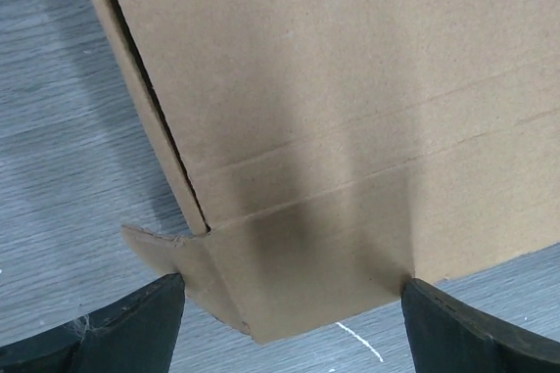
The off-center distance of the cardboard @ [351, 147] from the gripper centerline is 0.020 m right.
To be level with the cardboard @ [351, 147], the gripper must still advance 0.015 m.
